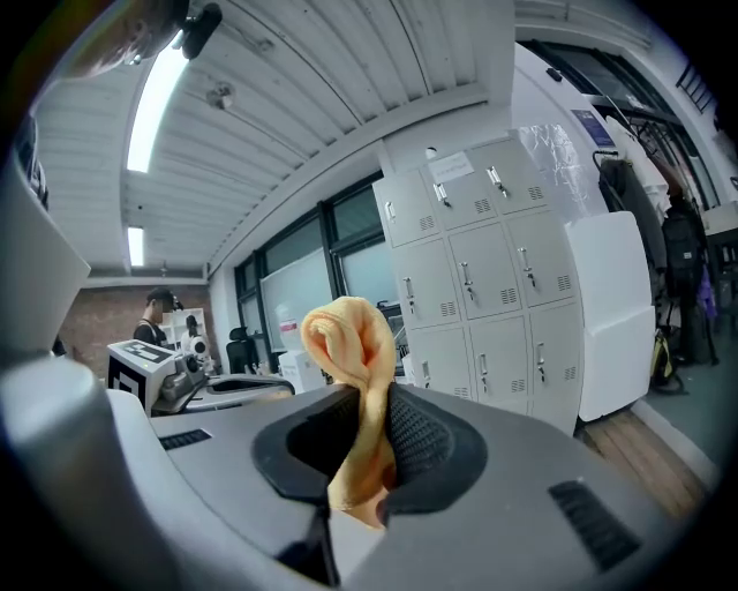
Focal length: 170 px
**Question:** For the log: distance between the surface at (487, 247) and the surface at (361, 238)?
**Answer:** Approx. 1.33 metres

**Question:** For this image, is the camera closer to the surface at (238, 234) or not, when compared with the surface at (226, 216)? Answer yes or no.
**Answer:** No

**Question:** 0.9 metres: is the surface at (361, 238) farther than that from the camera? Answer yes or no.
**Answer:** Yes

**Question:** Check if the surface at (369, 409) is closer to camera than the surface at (487, 247). Answer yes or no.
**Answer:** Yes

**Question:** Say whether the surface at (494, 204) sits closer to the lens than the surface at (213, 286) does. Answer yes or no.
**Answer:** Yes

